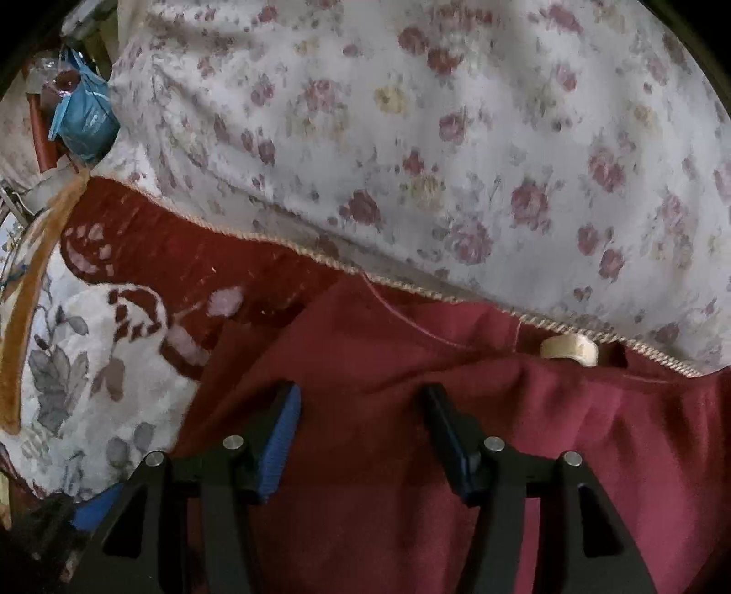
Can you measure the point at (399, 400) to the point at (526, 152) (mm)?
150 millimetres.
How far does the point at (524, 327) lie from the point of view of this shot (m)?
0.169 metres.
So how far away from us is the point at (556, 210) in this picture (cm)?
12.7 centimetres.
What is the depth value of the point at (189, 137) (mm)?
213 millimetres.
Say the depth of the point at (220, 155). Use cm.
20.9 centimetres.
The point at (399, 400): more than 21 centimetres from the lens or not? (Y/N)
N.
